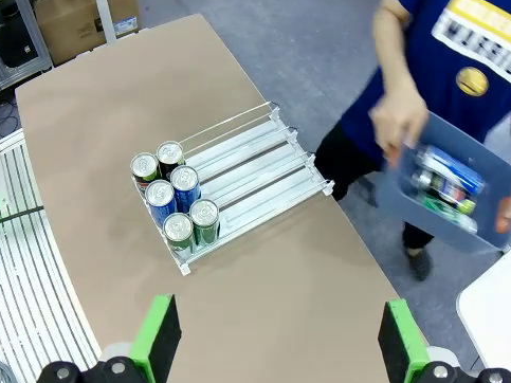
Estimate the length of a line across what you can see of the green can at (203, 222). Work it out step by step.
Real span: about 4.4 cm
Edges: (193, 223), (218, 221)
Span in the image = sqrt((218 - 193)^2 + (223 - 221)^2) = 25 px
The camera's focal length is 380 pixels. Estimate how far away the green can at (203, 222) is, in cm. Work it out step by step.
Depth = focal length * real span / span in the image = 380 * 4.4 / 25 = 66.9 cm
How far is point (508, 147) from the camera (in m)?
2.190
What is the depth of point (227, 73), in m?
0.963
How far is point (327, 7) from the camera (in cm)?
240.5
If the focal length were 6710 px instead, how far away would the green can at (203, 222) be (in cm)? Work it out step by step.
Depth = focal length * real span / span in the image = 6710 * 4.4 / 25 = 1181.0 cm
